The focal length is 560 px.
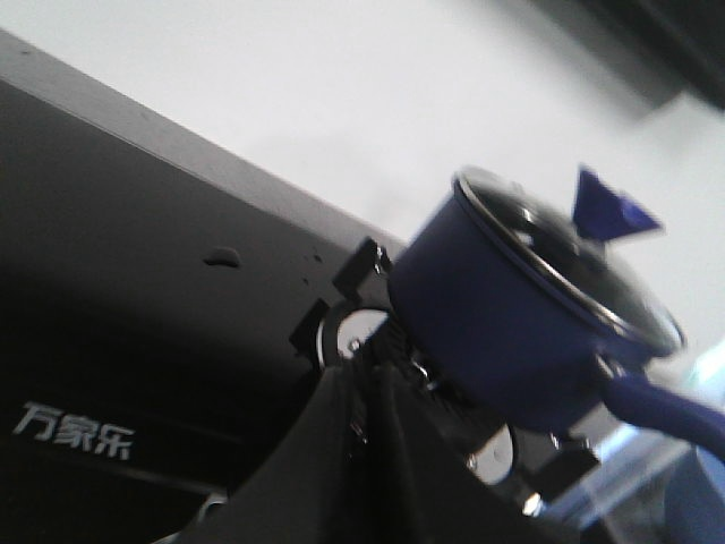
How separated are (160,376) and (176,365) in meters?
0.013

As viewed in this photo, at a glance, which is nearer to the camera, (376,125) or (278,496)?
(278,496)

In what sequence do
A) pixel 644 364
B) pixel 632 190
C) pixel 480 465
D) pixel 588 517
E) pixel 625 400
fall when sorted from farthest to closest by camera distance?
pixel 632 190, pixel 588 517, pixel 480 465, pixel 644 364, pixel 625 400

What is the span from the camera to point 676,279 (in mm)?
749

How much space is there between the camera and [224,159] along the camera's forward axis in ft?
1.734

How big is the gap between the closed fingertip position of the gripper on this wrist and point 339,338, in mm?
279

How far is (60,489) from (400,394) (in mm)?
181

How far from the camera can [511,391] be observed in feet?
0.958

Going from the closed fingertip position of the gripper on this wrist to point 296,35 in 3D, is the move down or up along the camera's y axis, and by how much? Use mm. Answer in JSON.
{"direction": "up", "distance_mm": 226}

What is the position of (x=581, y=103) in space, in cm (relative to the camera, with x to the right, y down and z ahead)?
(22.9, -15.3, 58.9)

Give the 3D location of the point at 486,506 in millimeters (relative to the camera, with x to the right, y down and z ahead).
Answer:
(15, 31, 69)

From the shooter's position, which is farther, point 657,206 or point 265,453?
point 657,206

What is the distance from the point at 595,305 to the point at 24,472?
25.3 centimetres

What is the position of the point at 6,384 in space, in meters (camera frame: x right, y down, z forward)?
(-0.148, 0.056, 0.235)

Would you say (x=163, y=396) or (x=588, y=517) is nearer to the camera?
(x=163, y=396)

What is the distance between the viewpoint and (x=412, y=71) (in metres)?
0.543

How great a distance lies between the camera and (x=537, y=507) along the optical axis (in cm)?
36.3

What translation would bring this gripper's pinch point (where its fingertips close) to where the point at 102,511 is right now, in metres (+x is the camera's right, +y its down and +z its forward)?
(-0.100, 0.068, 0.101)

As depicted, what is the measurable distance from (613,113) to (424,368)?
1.405 feet

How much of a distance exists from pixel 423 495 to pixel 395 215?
1.838ft

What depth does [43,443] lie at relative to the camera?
0.225 m

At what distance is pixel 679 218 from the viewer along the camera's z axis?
691 millimetres

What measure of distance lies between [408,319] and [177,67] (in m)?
0.337

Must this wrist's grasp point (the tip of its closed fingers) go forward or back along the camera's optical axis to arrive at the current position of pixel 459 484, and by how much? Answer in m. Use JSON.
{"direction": "back", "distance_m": 0.043}

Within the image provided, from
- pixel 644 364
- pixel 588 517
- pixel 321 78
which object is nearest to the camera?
pixel 644 364

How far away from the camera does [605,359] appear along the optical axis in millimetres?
279

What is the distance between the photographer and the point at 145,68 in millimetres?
501
